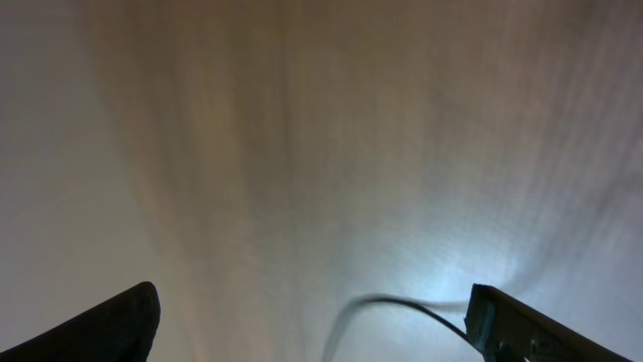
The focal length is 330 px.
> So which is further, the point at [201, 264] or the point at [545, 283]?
the point at [201, 264]
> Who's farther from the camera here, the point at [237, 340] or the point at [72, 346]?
the point at [237, 340]
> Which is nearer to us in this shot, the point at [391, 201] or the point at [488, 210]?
the point at [488, 210]
